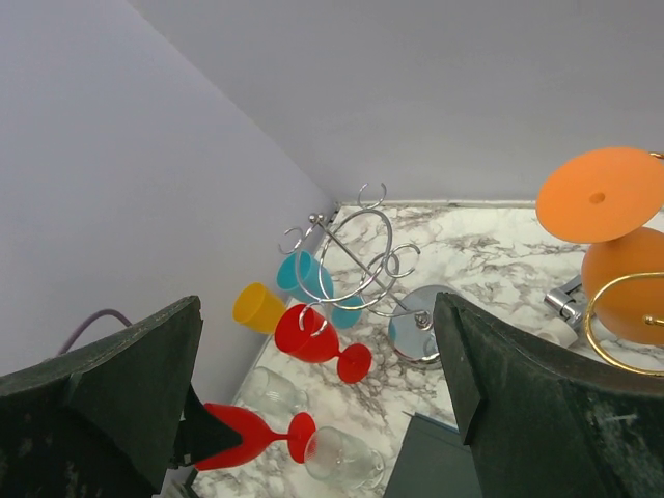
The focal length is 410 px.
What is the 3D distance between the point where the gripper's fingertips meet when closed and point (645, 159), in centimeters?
24.0

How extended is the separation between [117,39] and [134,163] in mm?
215

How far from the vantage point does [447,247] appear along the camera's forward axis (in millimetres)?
758

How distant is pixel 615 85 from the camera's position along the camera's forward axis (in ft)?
1.531

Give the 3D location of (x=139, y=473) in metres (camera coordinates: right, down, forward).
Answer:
(-0.050, 0.056, 0.102)

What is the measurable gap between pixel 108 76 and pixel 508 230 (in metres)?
0.749

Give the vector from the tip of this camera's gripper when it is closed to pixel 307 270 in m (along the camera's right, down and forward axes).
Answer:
(-0.043, 0.013, 0.565)

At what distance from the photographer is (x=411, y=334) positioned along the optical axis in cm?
68.3

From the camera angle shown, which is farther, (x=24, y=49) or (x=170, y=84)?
(x=170, y=84)

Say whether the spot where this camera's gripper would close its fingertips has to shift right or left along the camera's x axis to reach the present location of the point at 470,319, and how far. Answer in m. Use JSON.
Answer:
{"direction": "right", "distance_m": 0.045}

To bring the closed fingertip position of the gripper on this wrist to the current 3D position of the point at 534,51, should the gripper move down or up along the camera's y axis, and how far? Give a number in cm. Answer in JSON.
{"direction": "up", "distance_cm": 25.8}

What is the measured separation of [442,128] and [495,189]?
0.163m

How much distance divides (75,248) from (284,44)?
496mm

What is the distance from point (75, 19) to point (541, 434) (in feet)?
2.840

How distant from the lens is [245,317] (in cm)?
74.6

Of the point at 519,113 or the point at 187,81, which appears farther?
the point at 187,81

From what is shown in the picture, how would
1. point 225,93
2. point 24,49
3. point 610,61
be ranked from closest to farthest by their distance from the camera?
point 610,61 → point 24,49 → point 225,93

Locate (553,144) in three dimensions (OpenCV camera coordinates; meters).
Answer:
(0.317, -0.156, 0.585)

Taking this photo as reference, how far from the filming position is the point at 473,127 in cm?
62.9

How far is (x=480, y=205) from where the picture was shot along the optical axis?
765mm

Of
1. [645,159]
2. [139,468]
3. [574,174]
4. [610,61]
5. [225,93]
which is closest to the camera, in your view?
[139,468]

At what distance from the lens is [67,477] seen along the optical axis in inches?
2.99

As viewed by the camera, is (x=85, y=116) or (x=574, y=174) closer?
(x=574, y=174)

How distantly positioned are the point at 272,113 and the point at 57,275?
50.0 cm

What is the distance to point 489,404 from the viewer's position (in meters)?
0.103

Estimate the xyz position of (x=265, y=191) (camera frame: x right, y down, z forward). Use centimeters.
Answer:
(-16.3, -14.0, 94.3)

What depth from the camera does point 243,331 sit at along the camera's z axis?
36.86 inches
